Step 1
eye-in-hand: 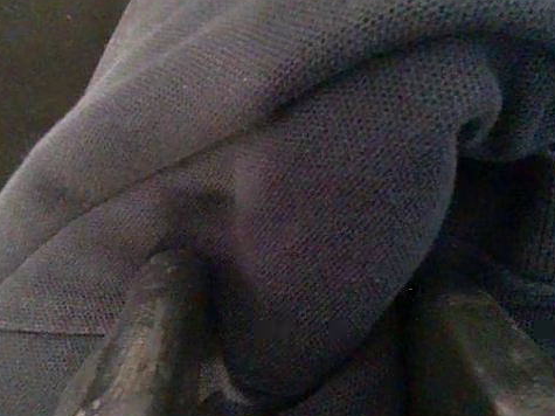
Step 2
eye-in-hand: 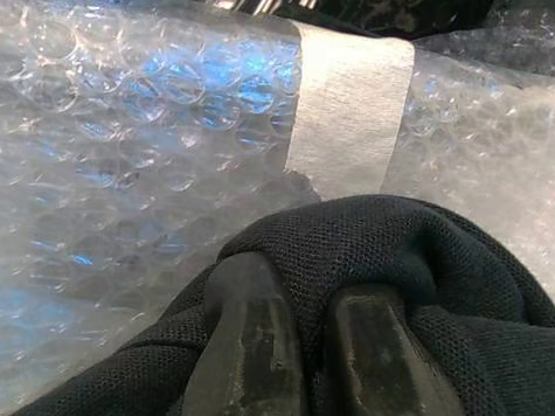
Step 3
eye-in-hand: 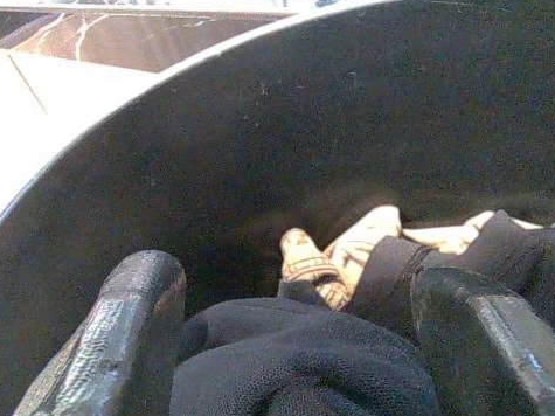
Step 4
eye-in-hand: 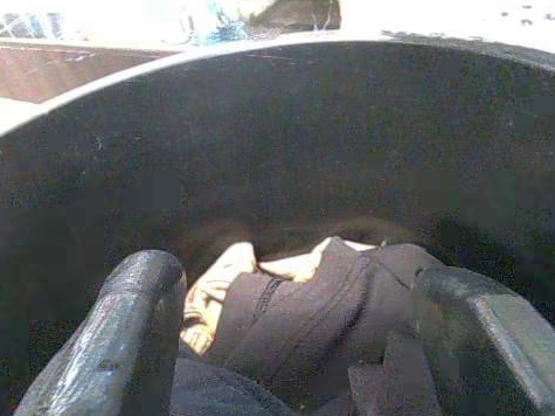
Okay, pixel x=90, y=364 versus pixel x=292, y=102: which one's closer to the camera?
Pixel x=90, y=364
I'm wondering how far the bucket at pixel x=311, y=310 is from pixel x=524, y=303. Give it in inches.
Approximately 6.9 inches
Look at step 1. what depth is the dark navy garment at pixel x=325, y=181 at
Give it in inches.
Approximately 2.7 inches
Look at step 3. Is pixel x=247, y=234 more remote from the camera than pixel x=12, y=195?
Yes
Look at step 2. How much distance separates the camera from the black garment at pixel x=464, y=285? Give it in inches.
Approximately 4.0 inches
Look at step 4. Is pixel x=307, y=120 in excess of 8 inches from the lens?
Yes
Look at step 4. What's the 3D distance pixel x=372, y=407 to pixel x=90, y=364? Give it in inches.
Approximately 5.5 inches
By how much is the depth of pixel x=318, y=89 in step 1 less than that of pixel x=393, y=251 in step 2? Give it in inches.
0.8 inches
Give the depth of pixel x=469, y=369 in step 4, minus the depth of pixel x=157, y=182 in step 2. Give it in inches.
-1.5 inches
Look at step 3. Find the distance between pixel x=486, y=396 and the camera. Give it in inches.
Approximately 2.8 inches
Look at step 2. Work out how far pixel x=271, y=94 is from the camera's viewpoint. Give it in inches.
Approximately 4.8 inches
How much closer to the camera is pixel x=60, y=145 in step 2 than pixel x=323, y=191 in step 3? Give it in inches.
7.6 inches
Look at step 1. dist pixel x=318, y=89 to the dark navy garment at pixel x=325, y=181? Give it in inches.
Approximately 0.5 inches
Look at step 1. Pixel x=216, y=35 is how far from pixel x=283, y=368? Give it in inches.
Approximately 2.2 inches
